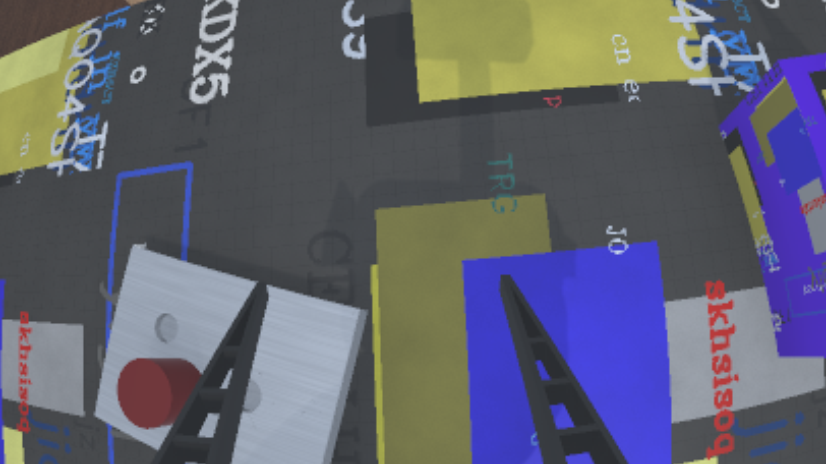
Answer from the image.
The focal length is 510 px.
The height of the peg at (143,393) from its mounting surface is 1.1 inches.
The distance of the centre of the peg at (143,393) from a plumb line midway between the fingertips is 4.7 inches.
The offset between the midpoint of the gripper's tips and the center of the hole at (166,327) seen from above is 4.8 inches.
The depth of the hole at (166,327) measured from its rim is 0.2 inches.
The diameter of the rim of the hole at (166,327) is 0.6 inches.
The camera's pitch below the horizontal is 75 deg.
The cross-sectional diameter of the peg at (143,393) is 1.2 inches.
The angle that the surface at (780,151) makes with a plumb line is 0 deg.
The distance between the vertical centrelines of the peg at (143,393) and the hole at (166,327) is 1.2 inches.
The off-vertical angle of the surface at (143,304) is 90 deg.
